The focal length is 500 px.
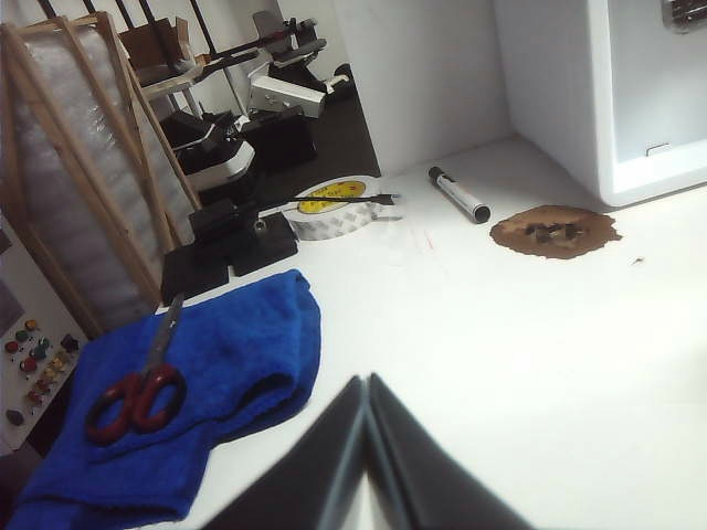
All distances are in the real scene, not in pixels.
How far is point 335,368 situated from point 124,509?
6.49 inches

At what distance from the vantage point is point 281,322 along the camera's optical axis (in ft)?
1.324

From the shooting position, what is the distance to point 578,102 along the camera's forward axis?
0.431 m

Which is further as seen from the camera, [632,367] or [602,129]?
[602,129]

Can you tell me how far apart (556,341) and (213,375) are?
24.9 cm

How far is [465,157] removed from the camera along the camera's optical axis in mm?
657

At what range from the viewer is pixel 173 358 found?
42.9 centimetres

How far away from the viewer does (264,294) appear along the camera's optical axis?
448 millimetres

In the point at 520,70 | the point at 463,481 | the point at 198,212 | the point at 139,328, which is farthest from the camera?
the point at 198,212

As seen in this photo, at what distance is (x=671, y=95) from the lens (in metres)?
0.426

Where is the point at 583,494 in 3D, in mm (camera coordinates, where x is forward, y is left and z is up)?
(246, -108, -111)

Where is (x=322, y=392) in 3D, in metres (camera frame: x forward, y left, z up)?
(0.364, 0.030, -0.091)

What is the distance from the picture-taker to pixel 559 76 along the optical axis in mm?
458

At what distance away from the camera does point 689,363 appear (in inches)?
11.29

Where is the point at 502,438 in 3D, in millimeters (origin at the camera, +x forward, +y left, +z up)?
(284, -78, -97)

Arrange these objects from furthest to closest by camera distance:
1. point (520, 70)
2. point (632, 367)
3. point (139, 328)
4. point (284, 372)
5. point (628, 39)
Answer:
point (520, 70) → point (139, 328) → point (628, 39) → point (284, 372) → point (632, 367)

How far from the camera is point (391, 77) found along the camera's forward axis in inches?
25.33

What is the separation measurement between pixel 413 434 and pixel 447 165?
60.4 centimetres

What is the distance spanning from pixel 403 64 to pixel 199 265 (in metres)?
0.356

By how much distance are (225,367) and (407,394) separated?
0.143m

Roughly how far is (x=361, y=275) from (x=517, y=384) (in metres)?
0.208

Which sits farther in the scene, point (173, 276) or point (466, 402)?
point (173, 276)

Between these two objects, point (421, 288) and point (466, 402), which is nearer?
point (466, 402)
